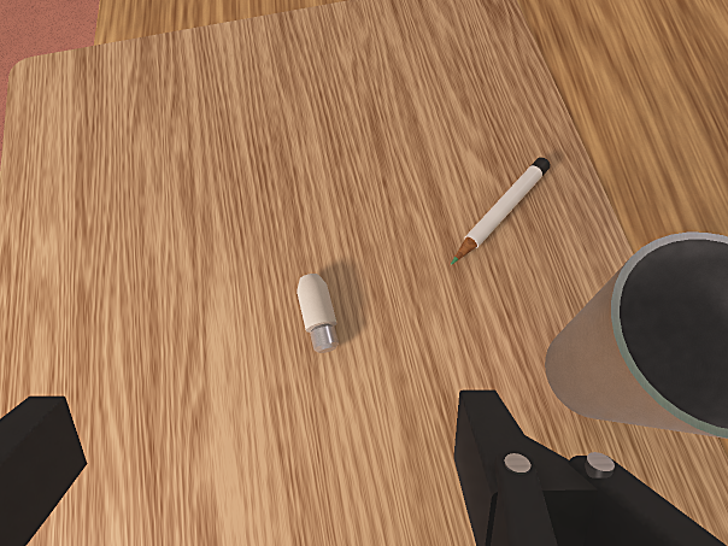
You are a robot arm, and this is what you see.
The cup near (x=667, y=339) — depth? 223 millimetres
What's the distance from my viewpoint to the plug near (x=317, y=312)? 250 millimetres
The plug near (x=317, y=312) from pixel (x=238, y=72), distance? 204 millimetres
Pixel (x=124, y=186) is it farther from camera than pixel (x=94, y=482)? Yes
What's the camera depth reading for pixel (x=72, y=335)? 269 millimetres
Which is at a greater distance from the camera, pixel (x=238, y=72) or the pen near (x=503, y=207)? Pixel (x=238, y=72)
